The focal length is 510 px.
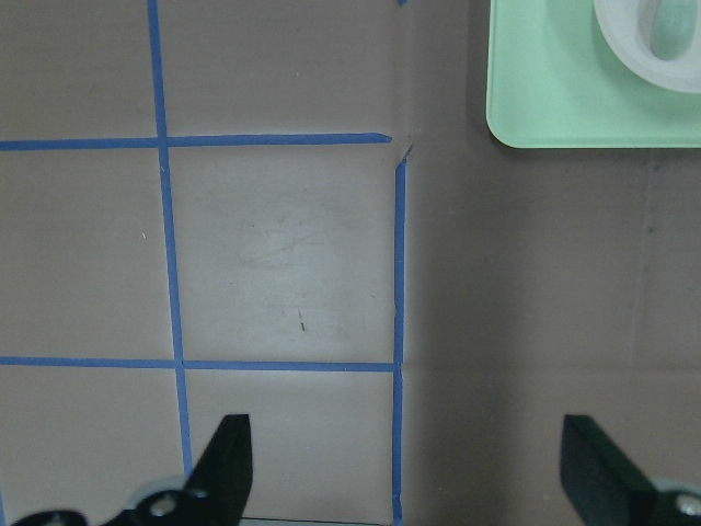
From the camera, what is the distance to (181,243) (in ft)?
1.74

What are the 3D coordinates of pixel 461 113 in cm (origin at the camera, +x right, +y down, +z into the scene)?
(9.7, -14.1, 48.5)

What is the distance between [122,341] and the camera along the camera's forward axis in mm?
556

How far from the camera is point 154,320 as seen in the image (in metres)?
0.55

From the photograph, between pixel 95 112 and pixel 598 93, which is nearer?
pixel 598 93

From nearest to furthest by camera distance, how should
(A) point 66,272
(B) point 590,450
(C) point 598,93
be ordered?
(B) point 590,450 → (C) point 598,93 → (A) point 66,272

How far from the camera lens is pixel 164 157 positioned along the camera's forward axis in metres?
0.51

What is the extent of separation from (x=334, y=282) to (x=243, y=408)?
17.6 centimetres

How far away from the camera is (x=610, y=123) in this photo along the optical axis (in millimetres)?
478

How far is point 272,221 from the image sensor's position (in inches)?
20.39

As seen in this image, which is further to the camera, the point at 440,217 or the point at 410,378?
the point at 410,378

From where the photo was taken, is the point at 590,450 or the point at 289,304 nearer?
the point at 590,450

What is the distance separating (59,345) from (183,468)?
19.4 centimetres

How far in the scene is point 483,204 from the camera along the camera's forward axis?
0.50 metres

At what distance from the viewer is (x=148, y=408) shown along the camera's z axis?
57.1cm

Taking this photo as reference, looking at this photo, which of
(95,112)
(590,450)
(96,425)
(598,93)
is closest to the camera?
(590,450)

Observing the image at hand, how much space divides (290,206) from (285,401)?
212 mm

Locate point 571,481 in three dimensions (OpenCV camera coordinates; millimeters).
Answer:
(53, 55, 127)

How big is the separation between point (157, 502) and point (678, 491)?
9.9cm

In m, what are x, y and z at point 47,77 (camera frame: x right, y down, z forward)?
(-0.306, -0.182, 0.501)

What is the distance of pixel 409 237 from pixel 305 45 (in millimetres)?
207

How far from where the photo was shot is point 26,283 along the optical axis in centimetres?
54.9

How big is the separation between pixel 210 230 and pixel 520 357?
34.5cm
